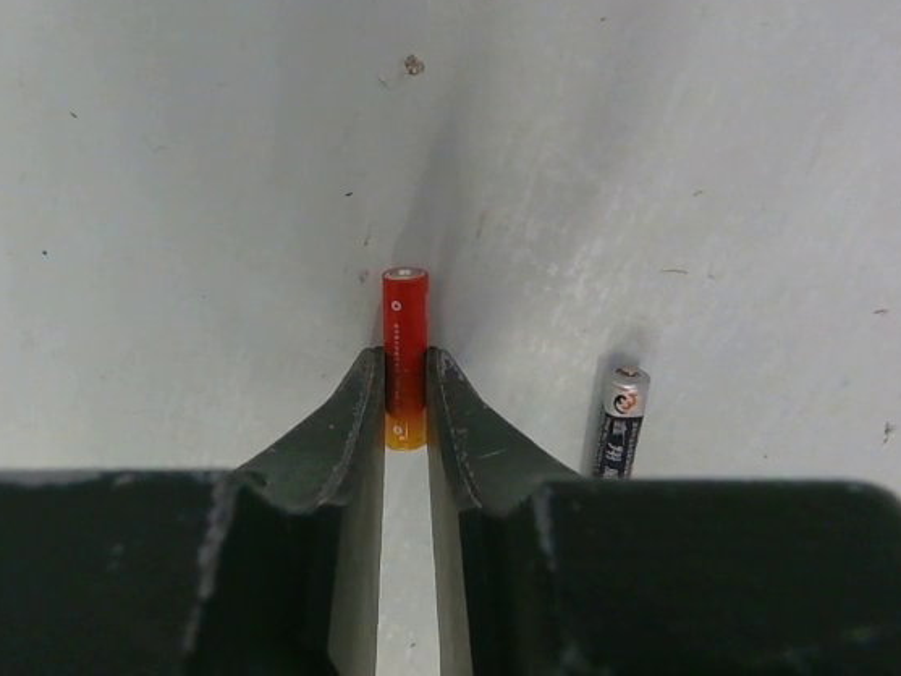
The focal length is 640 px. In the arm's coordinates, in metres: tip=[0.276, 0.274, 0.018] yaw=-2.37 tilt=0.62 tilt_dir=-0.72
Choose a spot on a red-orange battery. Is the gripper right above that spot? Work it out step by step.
Red-orange battery: at (406, 287)
Spot straight below the gripper: (406, 363)
Gap right in the picture ≈ 0.000 m
Gap up in the picture ≈ 0.021 m
Picture right, in the arm's axes = (cos(yaw), sin(yaw)) = (cos(-2.37), sin(-2.37)) = (-0.717, -0.697)
Picture up, in the arm's axes = (-sin(yaw), cos(yaw)) = (0.697, -0.717)
Move = gap right × picture right + gap up × picture up = 0.000 × (-0.717, -0.697) + 0.021 × (0.697, -0.717) = (0.015, -0.015) m
Target = tip + move = (0.276, 0.274) + (0.015, -0.015) = (0.291, 0.259) m
Length of the move = √(0.015² + (-0.015)²) = 0.021 m
Lined up (within 0.02 m)? 0.021 ≥ 0.02, so no
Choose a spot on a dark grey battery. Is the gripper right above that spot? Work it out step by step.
Dark grey battery: at (625, 392)
Spot straight below the gripper: (406, 363)
Gap right in the picture ≈ 0.050 m
Gap up in the picture ≈ -0.004 m
Picture right, in the arm's axes = (cos(yaw), sin(yaw)) = (cos(-2.37), sin(-2.37)) = (-0.717, -0.697)
Picture up, in the arm's axes = (-sin(yaw), cos(yaw)) = (0.697, -0.717)
Move = gap right × picture right + gap up × picture up = 0.050 × (-0.717, -0.697) + (-0.004) × (0.697, -0.717) = (-0.039, -0.032) m
Target = tip + move = (0.276, 0.274) + (-0.039, -0.032) = (0.237, 0.242) m
Length of the move = √((-0.039)² + (-0.032)²) = 0.050 m
Lined up (within 0.02 m)? 0.050 ≥ 0.02, so no
